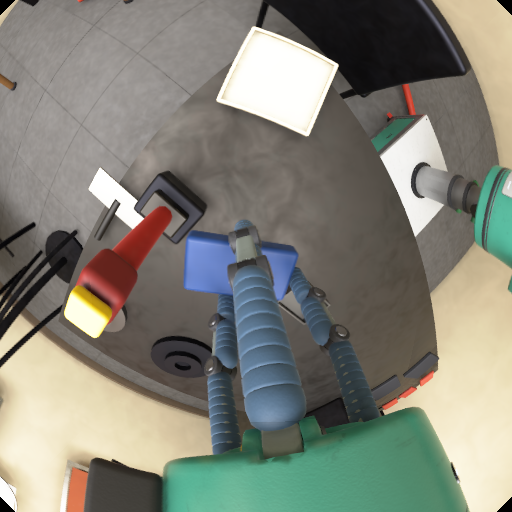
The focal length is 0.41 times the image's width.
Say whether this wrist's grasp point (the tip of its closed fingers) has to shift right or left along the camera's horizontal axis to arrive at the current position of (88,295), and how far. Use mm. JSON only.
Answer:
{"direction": "left", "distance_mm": 94}

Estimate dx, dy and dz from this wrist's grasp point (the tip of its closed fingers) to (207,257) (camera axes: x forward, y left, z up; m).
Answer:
(-0.017, 0.038, 0.014)

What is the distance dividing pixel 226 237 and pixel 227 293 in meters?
0.05

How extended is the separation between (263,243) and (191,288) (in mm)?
70

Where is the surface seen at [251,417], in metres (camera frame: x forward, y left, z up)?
(0.040, 0.001, -0.038)

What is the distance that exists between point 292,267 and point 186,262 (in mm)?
85

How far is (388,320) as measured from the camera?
0.55 m

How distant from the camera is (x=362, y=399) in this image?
0.258ft

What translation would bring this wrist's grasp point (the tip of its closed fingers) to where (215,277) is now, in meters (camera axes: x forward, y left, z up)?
(-0.008, 0.033, -0.002)

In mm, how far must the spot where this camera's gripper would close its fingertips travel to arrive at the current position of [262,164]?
206

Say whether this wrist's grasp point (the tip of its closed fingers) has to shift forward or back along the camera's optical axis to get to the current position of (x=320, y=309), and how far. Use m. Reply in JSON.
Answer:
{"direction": "back", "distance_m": 0.036}

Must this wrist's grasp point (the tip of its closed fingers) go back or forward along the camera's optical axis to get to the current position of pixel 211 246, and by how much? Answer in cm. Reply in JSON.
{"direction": "back", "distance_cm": 2.1}

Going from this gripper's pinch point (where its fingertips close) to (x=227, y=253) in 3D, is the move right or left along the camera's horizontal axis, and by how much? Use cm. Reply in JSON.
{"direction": "left", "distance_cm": 2.2}

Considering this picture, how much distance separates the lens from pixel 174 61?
0.69m

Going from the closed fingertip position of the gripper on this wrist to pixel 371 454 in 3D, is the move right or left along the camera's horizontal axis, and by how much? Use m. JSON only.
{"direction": "right", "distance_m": 0.022}

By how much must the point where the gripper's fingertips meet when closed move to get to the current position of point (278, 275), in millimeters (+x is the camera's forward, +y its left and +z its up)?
(-2, -18, -1)

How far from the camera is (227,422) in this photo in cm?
8.7

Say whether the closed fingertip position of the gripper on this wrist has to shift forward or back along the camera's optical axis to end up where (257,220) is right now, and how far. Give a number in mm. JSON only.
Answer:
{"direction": "forward", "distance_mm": 176}

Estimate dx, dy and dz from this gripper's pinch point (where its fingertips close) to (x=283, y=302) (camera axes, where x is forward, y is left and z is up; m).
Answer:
(0.265, -0.058, -0.084)

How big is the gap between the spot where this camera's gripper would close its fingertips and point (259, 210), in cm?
19.1
